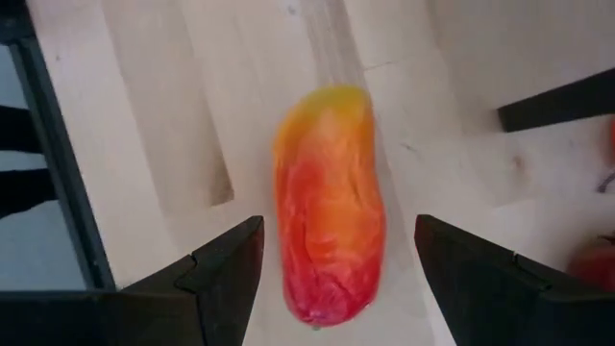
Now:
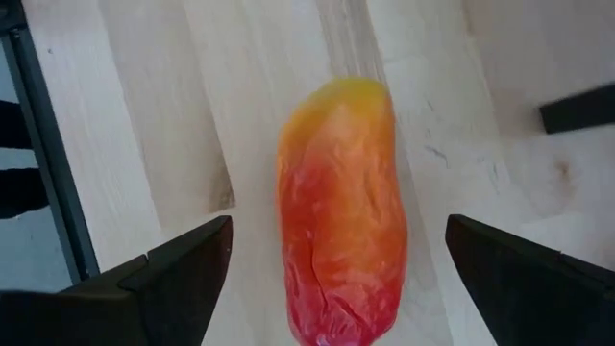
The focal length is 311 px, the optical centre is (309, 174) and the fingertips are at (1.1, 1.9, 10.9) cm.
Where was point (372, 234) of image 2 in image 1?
[355, 219]
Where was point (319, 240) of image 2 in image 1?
[311, 225]
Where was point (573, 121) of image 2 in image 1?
[524, 121]
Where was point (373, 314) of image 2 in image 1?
[357, 286]
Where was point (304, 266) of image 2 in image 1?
[298, 247]
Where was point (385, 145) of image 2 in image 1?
[365, 143]
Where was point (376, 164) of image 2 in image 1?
[357, 161]
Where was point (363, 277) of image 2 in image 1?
[348, 255]
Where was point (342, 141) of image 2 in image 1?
[329, 140]
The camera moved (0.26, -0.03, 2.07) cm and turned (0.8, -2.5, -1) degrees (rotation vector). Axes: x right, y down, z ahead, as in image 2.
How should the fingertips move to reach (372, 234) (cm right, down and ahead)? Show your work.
Match in image 1: (355, 219)
Lens distortion: small
With the camera's turn undone = (355, 219) rotated by (-0.8, 2.5, 1) degrees = (368, 225)
Parallax in y = 225 - 234 = -9 px, too small to triangulate
Depth ≈ 11.4 cm
Right of the camera = (x - centre x) * depth / focal length = (372 - 309) * 11.4 / 311 = 2.3 cm
Down from the camera = (y - centre y) * depth / focal length = (234 - 174) * 11.4 / 311 = 2.2 cm
Offset = (right, down, depth) - fingertips = (2.3, 2.2, 11.4) - (1.1, 1.9, 10.9) = (1.2, 0.3, 0.5) cm
Would the fingertips close on that exact spot? yes
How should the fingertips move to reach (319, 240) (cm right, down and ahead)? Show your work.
Match in image 1: (311, 225)
Lens distortion: small, but the shift is too small to rely on once the turn is undone
Depth ≈ 11.3 cm
Right of the camera = (x - centre x) * depth / focal length = (319 - 309) * 11.3 / 311 = 0.4 cm
Down from the camera = (y - centre y) * depth / focal length = (240 - 174) * 11.3 / 311 = 2.4 cm
Offset = (right, down, depth) - fingertips = (0.4, 2.4, 11.3) - (1.1, 1.9, 10.9) = (-0.7, 0.5, 0.4) cm
Would the fingertips close on that exact spot? yes
